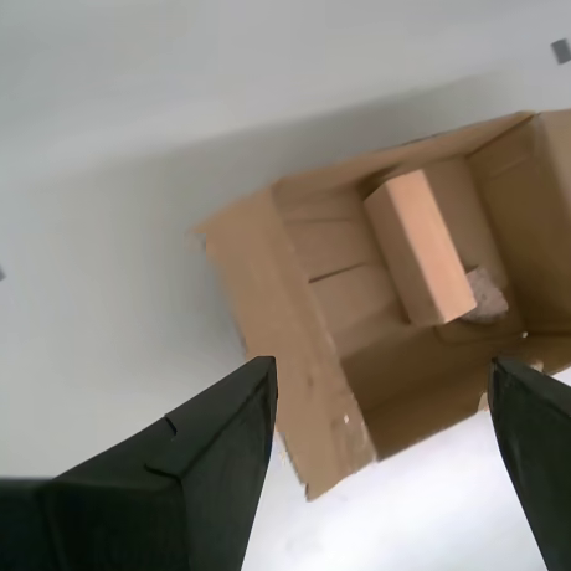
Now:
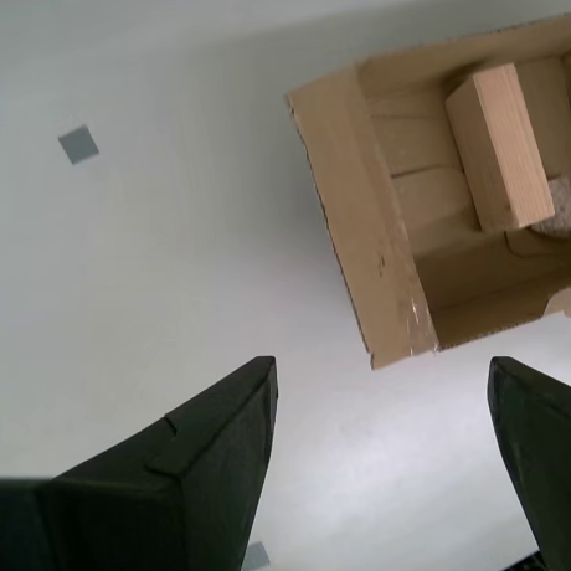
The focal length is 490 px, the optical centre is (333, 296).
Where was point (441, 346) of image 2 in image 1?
[380, 456]
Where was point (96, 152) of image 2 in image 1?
[1, 277]
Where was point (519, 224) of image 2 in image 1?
[444, 319]
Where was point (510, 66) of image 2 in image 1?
[419, 172]
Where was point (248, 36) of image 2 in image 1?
[163, 153]
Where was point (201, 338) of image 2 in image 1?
hidden
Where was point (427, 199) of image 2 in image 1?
[354, 297]
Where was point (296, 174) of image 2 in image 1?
[219, 284]
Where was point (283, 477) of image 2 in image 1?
out of view
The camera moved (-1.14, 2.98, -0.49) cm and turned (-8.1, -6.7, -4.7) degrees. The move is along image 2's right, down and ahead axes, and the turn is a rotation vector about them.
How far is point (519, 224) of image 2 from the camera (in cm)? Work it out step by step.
Match in image 1: (444, 319)
Lens distortion: small
With the camera's turn undone = (444, 319) rotated by (8.1, 6.7, 4.7) degrees = (507, 261)
Shift in y = 261 - 224 = 37 px
Pixels from centre = 261 - 296 = -35 px
Depth = (focal length * move down - pixels from centre * move ahead) / shift = (490 * 2.98 - (-35) * (-0.49)) / 37 = (1460.2 - 17.15) / 37 = 1443.05 / 37 = 39.0 cm
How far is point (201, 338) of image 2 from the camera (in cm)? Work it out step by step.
Match in image 1: hidden, so can't triangulate
Estimated depth ~ 40.8 cm
